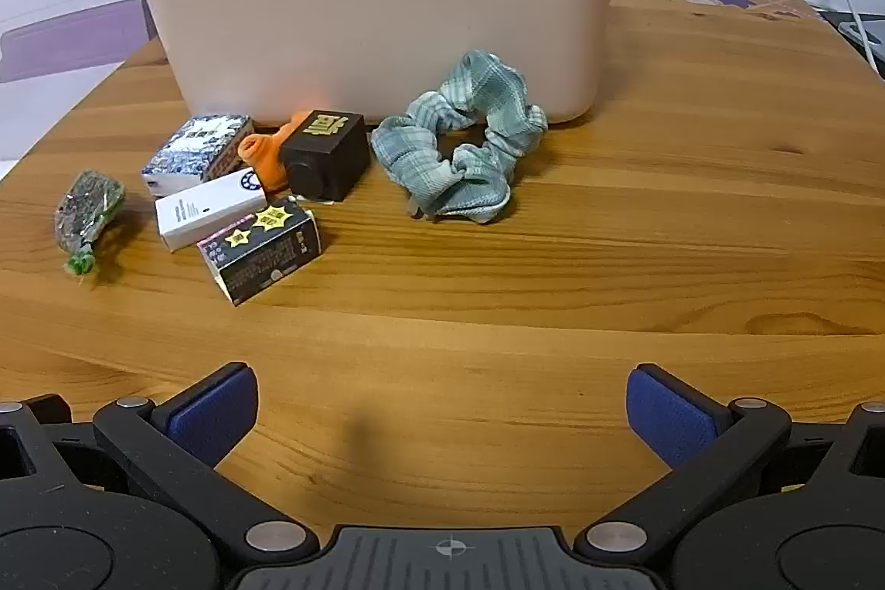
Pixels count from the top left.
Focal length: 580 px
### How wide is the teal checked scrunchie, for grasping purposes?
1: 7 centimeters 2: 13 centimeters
1

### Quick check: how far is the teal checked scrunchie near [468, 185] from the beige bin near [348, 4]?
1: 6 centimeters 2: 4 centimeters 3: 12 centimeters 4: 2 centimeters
3

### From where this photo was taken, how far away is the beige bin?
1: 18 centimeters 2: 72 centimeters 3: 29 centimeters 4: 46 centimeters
3

